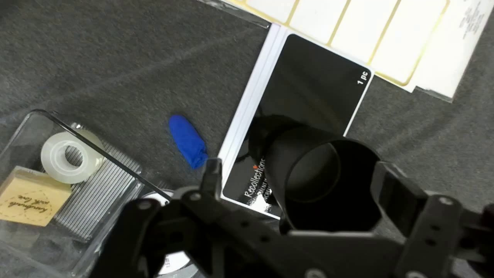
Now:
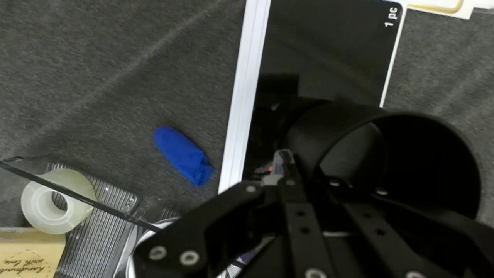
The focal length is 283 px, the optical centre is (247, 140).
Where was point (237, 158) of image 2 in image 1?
[230, 153]
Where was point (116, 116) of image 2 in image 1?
[140, 97]
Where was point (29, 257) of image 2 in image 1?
[39, 197]
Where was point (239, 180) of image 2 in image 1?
[228, 170]
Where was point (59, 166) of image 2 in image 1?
[80, 126]
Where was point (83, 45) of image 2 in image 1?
[128, 35]
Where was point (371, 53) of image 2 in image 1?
[344, 99]
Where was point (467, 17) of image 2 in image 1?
[411, 91]
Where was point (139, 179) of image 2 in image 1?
[145, 152]
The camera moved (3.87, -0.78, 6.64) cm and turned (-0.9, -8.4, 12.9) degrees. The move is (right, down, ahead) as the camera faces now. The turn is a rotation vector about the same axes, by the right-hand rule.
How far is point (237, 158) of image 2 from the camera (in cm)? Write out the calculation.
Same point in image 1: (230, 153)
Lens distortion: small
With the camera's turn undone = (230, 153) rotated by (0.9, 8.4, -12.9) degrees = (274, 147)
Disparity in x = 274 - 237 = 37 px
Pixels from centre = 274 - 247 = 27 px
Depth = (focal length · move right - pixels from centre · move ahead) / disparity = (283 · 3.87 - 27 · 6.64) / 37 = (1095.21 - 179.28) / 37 = 915.93 / 37 = 24.8 cm
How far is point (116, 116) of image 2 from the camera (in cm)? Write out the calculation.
Same point in image 1: (140, 97)
Lens distortion: small
With the camera's turn undone = (140, 97) rotated by (0.9, 8.4, -12.9) degrees = (178, 114)
Disparity in x = 178 - 116 = 62 px
Pixels from centre = 178 - 247 = -69 px
Depth = (focal length · move right - pixels from centre · move ahead) / disparity = (283 · 3.87 - (-69) · 6.64) / 62 = (1095.21 - (-458.16)) / 62 = 1553.37 / 62 = 25.1 cm
